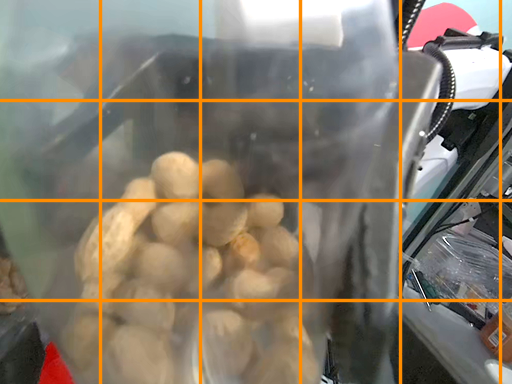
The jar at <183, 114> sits 6 cm from the gripper's fingertips.
